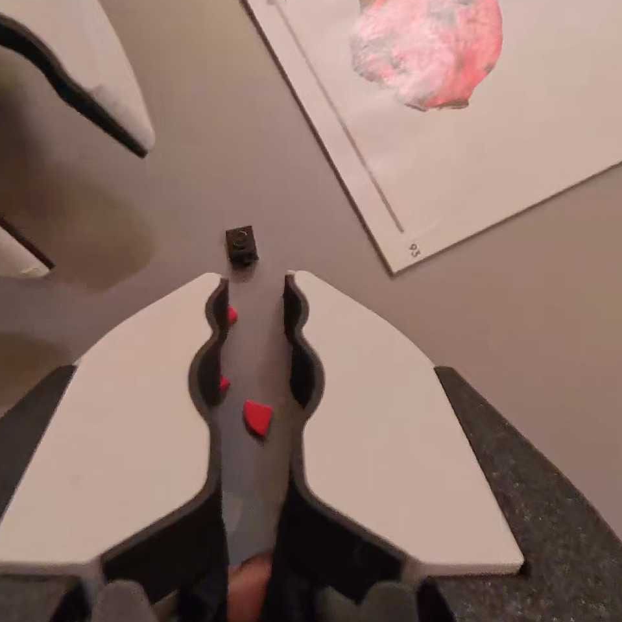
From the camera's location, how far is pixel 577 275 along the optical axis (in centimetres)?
15.3

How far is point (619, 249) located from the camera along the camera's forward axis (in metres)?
0.154

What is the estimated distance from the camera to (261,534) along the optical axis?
140 mm

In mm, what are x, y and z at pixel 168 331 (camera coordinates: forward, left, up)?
(101, 29, -4)

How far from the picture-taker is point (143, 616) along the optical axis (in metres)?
0.056

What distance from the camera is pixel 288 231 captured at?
0.502 ft

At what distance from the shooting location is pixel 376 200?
6.04 inches

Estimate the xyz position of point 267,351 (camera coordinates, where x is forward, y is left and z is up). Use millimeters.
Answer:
(147, 14, -12)

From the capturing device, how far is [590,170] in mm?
157

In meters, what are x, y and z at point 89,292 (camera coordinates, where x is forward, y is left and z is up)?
(0.148, 0.067, 0.005)

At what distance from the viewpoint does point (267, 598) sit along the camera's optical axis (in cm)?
13.7

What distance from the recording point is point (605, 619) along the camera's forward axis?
0.203 ft
